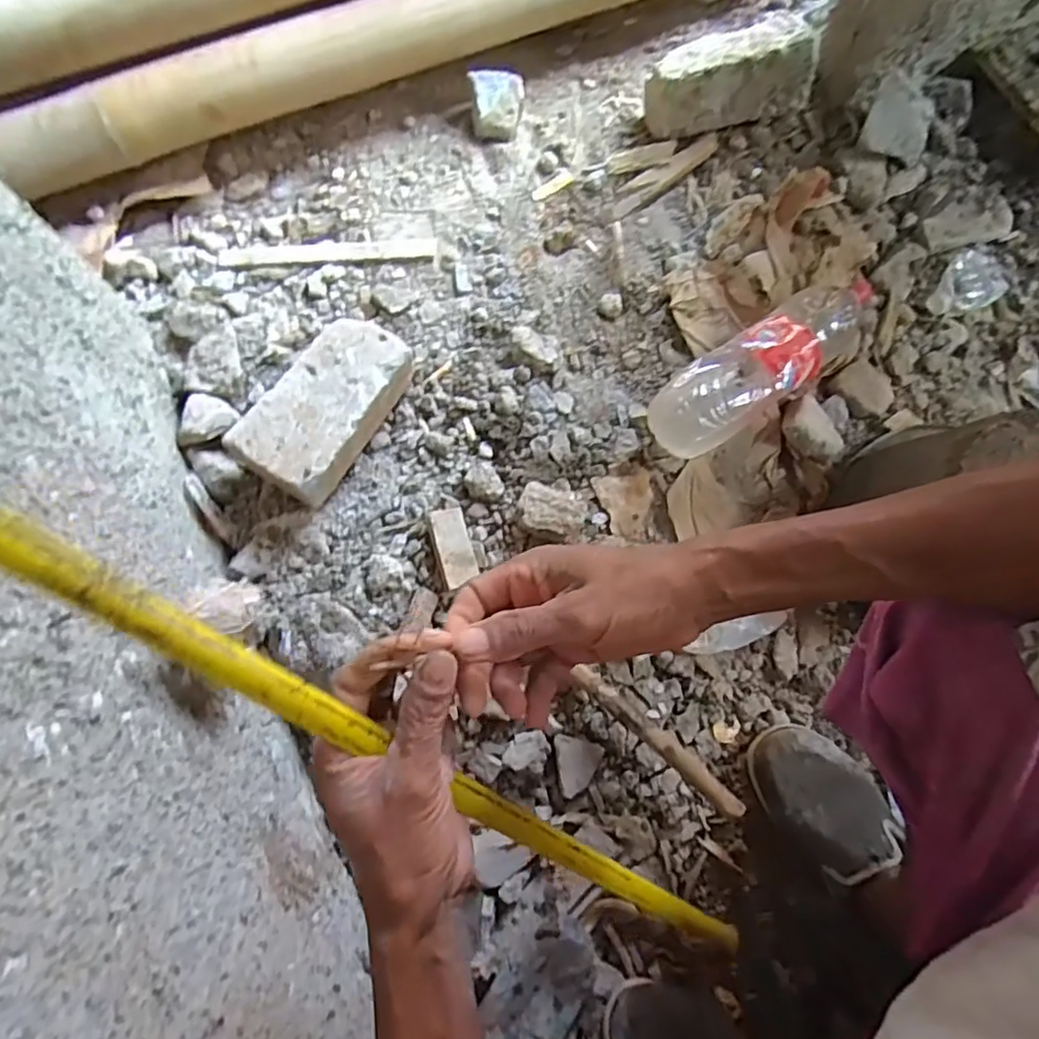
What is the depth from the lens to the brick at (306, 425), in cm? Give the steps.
Edge pixels: (379, 325), (267, 480)
Real size across the view ~ 21.3 cm
Size in the image = sqrt((379 - 267)**2 + (480 - 325)**2) = 191 px
Focal length ~ 620 px
Distance = focal length * real size / size in the image = 620 * 21.3 / 191 = 69.1 cm
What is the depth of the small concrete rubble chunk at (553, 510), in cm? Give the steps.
Edge pixels: (518, 510), (589, 510)
Real size across the view ~ 7.8 cm
Size in the image = 589 - 518 = 71 px
Distance = focal length * real size / size in the image = 620 * 7.8 / 71 = 68.1 cm
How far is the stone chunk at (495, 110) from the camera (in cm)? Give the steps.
Edge pixels: (495, 70), (495, 142)
Real size across the view ~ 9.7 cm
Size in the image = 142 - 70 = 72 px
Distance = focal length * real size / size in the image = 620 * 9.7 / 72 = 83.5 cm
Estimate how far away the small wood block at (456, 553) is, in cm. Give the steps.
Edge pixels: (440, 509), (461, 586)
Real size across the view ~ 8.8 cm
Size in the image = sqrt((461 - 440)**2 + (586 - 509)**2) = 80 px
Distance = focal length * real size / size in the image = 620 * 8.8 / 80 = 68.2 cm
